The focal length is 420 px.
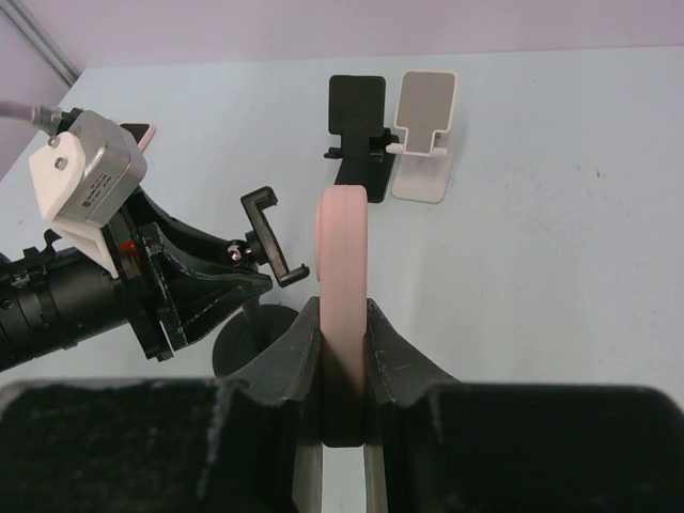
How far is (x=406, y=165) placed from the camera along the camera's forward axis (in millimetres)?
550

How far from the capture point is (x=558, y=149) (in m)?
0.52

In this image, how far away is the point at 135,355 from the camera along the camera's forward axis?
0.49m

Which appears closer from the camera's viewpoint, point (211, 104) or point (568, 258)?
point (568, 258)

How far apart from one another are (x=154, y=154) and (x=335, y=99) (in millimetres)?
346

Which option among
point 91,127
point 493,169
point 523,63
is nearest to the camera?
point 91,127

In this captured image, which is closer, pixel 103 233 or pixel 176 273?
pixel 103 233

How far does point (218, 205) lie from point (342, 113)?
0.22 meters

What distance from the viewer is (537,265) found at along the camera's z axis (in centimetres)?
45.4

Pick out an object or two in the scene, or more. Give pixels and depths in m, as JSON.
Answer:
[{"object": "pink phone", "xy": [342, 241], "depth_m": 0.104}]

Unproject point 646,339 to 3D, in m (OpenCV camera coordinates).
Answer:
(0.287, 0.076, 0.396)

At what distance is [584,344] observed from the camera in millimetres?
404

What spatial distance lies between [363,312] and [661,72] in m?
0.67

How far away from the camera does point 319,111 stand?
0.65 meters

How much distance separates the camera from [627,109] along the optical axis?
53.4 centimetres

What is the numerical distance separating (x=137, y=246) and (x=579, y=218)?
17.82 inches

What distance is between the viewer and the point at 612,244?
1.473 ft

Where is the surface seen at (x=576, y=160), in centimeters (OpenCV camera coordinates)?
(28.3, -12.2, 51.0)
